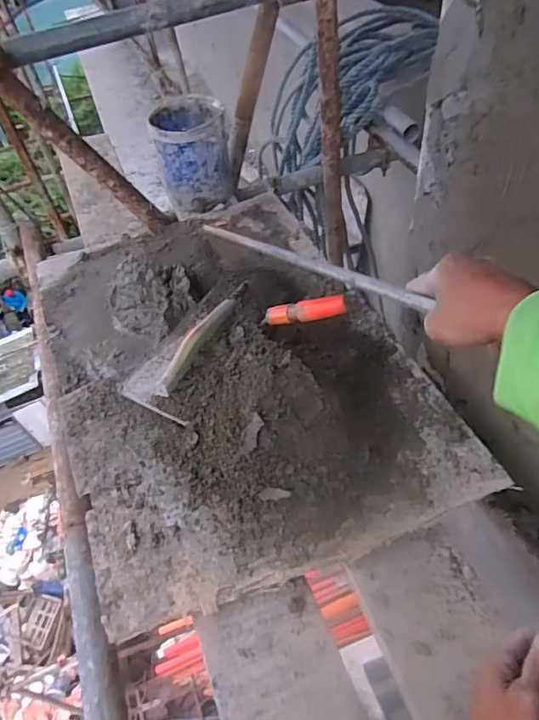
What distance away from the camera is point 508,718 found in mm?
370

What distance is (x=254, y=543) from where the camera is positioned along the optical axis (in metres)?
0.68

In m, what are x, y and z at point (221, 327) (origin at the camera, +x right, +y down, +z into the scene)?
(-0.084, -0.057, 0.882)

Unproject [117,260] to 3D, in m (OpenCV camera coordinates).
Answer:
(-0.331, -0.216, 1.102)

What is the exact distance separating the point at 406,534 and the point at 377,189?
5.013 ft

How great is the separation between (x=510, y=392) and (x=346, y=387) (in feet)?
1.53

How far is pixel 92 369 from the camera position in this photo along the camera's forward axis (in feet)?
2.96

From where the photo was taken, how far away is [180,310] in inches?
37.00

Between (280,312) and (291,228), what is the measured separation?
36.9cm

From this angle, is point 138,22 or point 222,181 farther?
point 222,181

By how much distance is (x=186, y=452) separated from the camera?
30.18 inches

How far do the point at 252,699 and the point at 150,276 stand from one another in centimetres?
72.0

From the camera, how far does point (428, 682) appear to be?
56.8 centimetres

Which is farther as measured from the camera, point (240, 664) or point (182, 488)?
point (182, 488)

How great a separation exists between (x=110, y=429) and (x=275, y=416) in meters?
0.27

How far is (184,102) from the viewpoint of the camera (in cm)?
116.6

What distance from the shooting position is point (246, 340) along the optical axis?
32.60 inches

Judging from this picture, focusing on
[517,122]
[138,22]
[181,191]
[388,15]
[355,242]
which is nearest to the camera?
[517,122]

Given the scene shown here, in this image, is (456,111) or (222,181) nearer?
(456,111)

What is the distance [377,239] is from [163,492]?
1543 millimetres

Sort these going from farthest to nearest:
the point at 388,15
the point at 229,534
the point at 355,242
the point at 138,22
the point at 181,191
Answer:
the point at 355,242, the point at 388,15, the point at 181,191, the point at 138,22, the point at 229,534

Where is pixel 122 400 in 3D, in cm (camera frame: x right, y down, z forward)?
(-24.2, 6.7, 83.5)

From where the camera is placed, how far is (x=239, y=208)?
1172 mm
